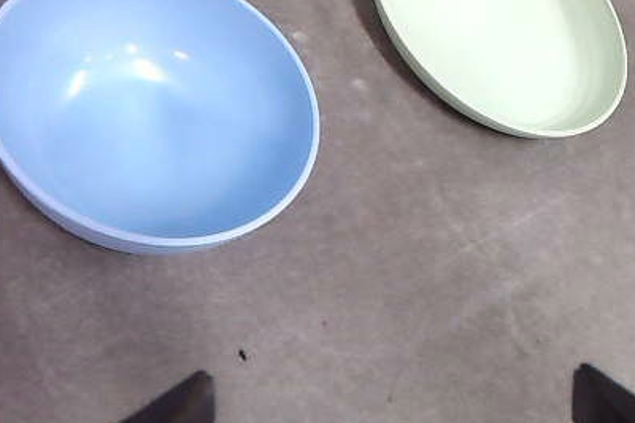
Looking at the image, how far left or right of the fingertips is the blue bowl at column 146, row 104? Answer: 11.8 cm left, more or less.
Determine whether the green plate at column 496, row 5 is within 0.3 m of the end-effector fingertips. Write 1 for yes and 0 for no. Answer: 0
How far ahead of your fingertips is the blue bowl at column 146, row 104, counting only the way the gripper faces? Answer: Close to 23.2 cm.
